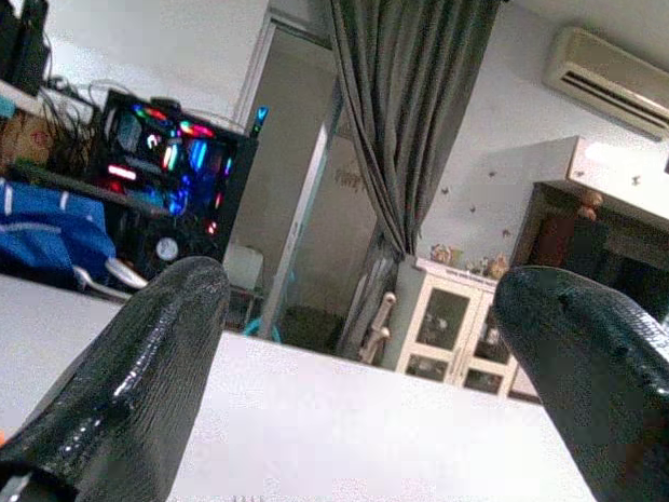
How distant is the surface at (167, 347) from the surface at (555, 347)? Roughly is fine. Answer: 7 centimetres
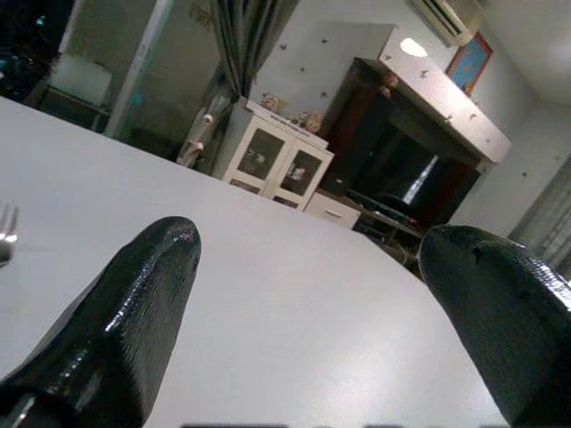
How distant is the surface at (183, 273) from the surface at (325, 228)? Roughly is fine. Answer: 79 centimetres
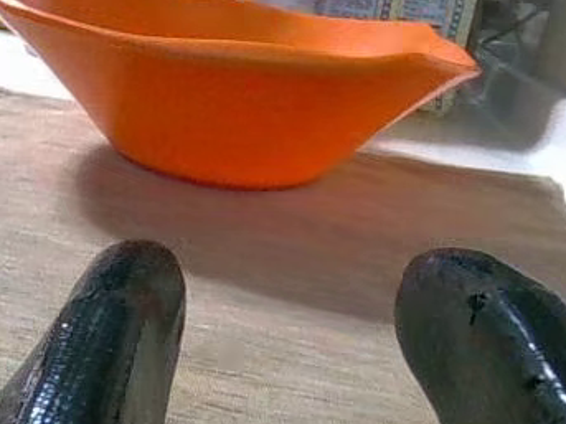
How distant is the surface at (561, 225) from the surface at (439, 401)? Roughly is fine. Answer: 19 centimetres
